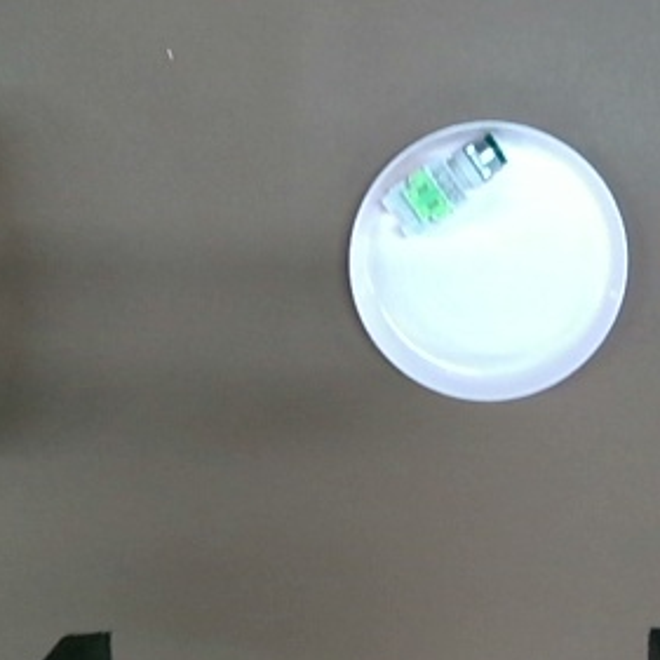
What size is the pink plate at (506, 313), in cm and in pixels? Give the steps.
Physical span ≈ 18.7 cm
Opposite edges: (426, 387), (551, 137)
Span in pixels = √((551 − 426)² + (387 − 137)²) = 280 px
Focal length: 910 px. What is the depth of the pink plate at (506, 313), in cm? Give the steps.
Depth = focal length × physical span / span in pixels = 910 × 18.7 / 280 = 60.8 cm
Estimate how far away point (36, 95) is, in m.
0.604
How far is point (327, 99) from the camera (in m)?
0.603
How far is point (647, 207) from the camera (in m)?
0.613
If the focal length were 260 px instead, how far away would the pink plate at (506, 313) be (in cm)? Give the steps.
Depth = focal length × physical span / span in pixels = 260 × 18.7 / 280 = 17.4 cm
